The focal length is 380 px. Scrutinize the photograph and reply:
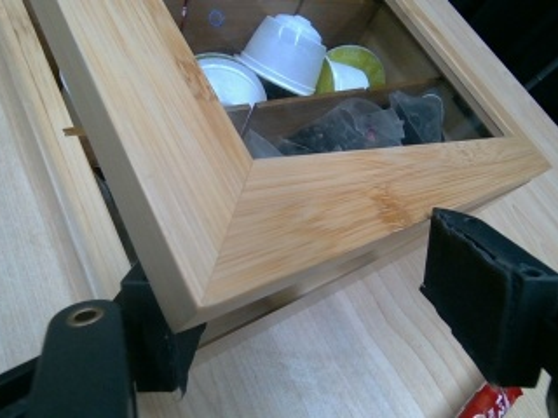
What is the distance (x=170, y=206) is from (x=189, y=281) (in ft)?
0.05

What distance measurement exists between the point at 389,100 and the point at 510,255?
14.0 cm

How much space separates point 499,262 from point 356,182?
0.04 m

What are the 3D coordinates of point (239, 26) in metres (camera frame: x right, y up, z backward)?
(-0.021, 0.100, -0.207)

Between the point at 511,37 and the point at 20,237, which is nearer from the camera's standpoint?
the point at 20,237

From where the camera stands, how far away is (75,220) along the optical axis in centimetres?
10.1

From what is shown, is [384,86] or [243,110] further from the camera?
[384,86]

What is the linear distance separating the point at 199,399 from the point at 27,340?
0.243 ft

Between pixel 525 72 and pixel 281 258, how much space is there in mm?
2360

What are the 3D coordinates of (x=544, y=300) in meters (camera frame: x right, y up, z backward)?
(0.048, -0.016, -0.066)

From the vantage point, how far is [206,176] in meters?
0.08

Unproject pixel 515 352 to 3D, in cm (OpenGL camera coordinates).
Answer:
(4.5, -2.7, -7.0)

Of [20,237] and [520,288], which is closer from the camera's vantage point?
[520,288]

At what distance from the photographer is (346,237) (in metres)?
0.09

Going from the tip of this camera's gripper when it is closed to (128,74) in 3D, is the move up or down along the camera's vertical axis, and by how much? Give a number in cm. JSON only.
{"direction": "up", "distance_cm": 3.5}

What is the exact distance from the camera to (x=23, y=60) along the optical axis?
13.0 centimetres

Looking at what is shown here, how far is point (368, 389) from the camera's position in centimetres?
19.5

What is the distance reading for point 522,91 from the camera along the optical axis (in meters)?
0.45

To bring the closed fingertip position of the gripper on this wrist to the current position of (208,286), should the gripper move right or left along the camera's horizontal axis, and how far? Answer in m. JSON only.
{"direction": "left", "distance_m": 0.023}

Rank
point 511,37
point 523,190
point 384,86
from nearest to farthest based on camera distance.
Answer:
point 384,86 < point 523,190 < point 511,37

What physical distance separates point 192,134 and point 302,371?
0.15m

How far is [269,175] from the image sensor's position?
0.08 metres

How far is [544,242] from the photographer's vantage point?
12.41 inches

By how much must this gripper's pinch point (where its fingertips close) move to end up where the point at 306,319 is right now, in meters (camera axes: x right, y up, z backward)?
(0.003, -0.053, -0.090)

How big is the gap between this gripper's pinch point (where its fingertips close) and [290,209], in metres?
0.03

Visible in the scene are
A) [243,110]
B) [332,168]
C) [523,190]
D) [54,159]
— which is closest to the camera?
[332,168]

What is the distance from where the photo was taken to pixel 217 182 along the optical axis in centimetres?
7.7
